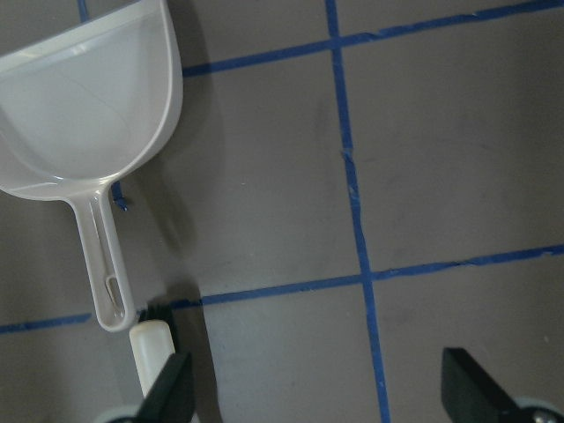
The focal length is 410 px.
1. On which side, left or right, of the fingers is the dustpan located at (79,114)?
left
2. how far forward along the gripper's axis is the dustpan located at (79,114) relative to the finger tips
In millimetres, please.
290
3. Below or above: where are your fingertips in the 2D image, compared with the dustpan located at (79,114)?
below
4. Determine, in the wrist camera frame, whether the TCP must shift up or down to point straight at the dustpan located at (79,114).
up
